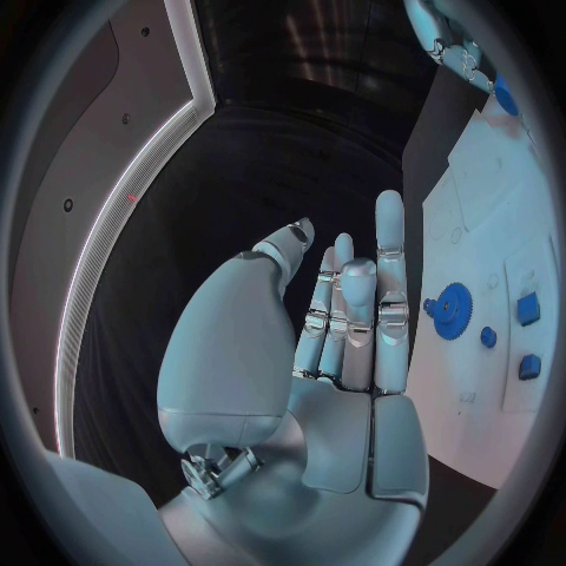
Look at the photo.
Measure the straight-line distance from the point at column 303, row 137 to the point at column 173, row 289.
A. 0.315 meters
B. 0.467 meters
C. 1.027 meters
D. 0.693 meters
C. 1.027 meters
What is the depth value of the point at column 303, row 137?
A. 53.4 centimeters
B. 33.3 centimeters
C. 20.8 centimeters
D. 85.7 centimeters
D. 85.7 centimeters
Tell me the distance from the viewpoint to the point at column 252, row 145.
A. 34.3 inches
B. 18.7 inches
A. 34.3 inches
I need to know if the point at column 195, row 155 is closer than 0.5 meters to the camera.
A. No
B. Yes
A. No
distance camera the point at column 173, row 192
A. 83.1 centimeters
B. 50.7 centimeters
A. 83.1 centimeters
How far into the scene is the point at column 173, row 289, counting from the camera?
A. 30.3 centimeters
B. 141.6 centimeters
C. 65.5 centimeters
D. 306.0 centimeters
C. 65.5 centimeters
